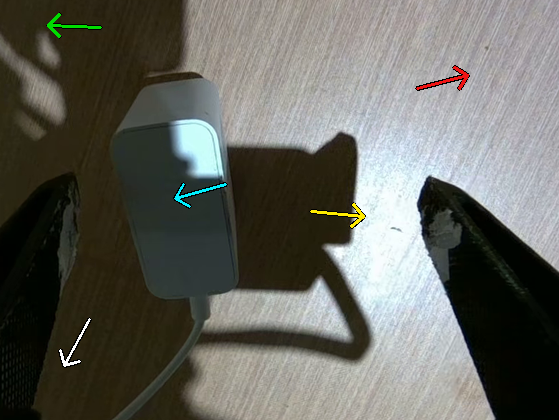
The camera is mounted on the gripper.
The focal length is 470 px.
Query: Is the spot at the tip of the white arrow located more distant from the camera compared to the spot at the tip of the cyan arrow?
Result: yep
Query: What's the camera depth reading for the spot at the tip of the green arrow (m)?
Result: 0.156
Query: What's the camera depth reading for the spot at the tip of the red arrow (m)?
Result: 0.166
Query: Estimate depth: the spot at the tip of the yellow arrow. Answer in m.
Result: 0.174
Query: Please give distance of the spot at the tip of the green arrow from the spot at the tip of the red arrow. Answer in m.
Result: 0.146
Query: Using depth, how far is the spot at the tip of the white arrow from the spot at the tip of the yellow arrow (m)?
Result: 0.133
